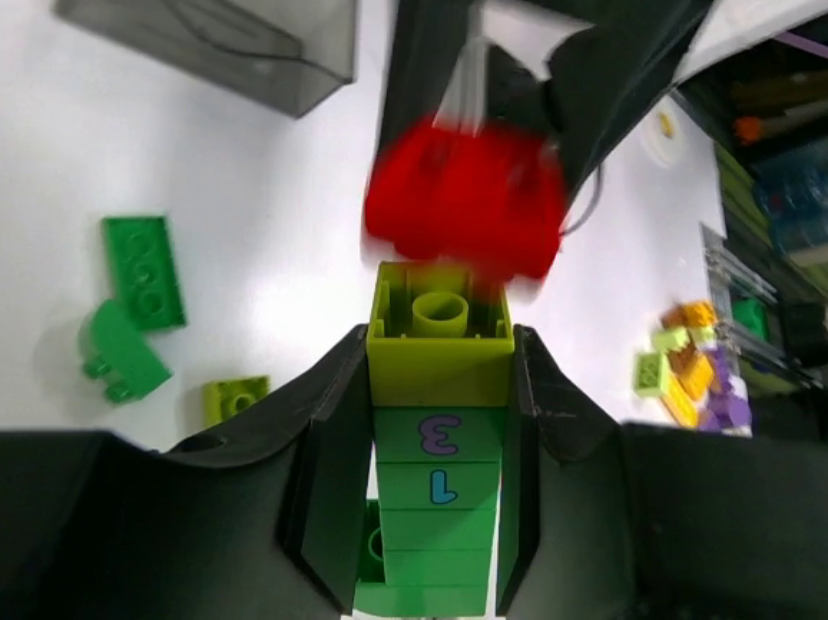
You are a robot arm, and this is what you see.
Someone behind the camera has a finger on the green brick at pixel (139, 251). Should I tell them to slide it right or left to reach the lime brick at pixel (439, 337)?
(A) left
(B) right
Answer: B
After a vertical flip (top swapped with bottom), which half of the image would the green brick at pixel (139, 251) be in, right or left?
(A) left
(B) right
Answer: A
Someone ordered these by distance from the lens, farthest first: the lime brick at pixel (439, 337), then the green brick at pixel (139, 251). Is that correct or wrong?
(A) wrong
(B) correct
Answer: A
